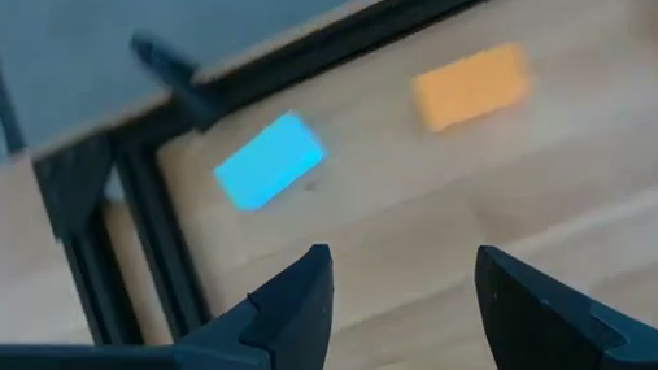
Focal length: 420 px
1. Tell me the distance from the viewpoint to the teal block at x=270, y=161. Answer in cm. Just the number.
26.7
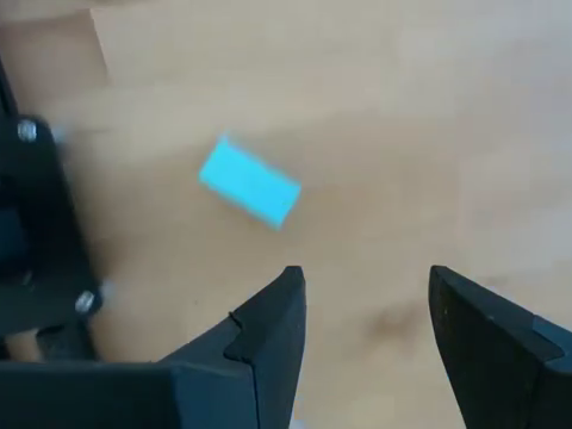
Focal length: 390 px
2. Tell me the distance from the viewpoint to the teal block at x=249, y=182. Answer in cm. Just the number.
25.8
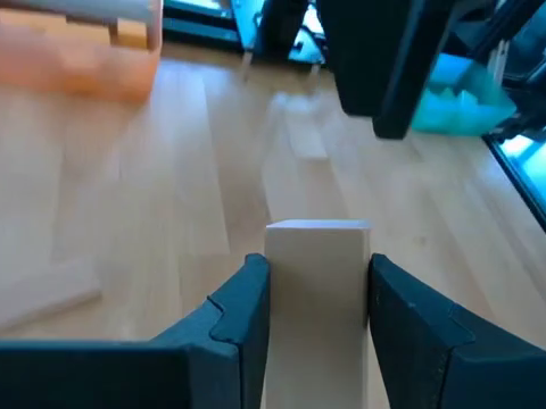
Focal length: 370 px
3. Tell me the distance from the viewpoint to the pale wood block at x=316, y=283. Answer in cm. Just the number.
10.4
